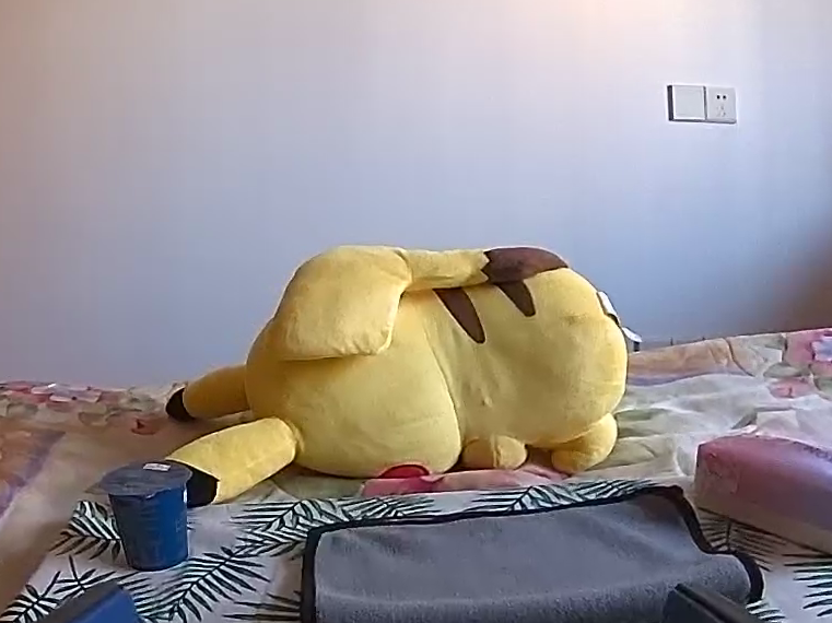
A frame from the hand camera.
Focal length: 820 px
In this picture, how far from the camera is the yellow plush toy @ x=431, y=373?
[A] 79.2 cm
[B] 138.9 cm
A
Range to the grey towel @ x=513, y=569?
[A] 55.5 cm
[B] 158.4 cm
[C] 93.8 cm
A
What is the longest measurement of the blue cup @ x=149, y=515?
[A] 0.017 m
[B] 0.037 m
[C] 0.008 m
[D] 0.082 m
D
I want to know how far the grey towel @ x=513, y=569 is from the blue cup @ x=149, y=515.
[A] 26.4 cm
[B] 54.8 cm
A
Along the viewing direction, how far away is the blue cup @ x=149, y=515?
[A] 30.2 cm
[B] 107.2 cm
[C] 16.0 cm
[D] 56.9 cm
D
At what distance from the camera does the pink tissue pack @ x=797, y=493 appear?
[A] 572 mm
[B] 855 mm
A
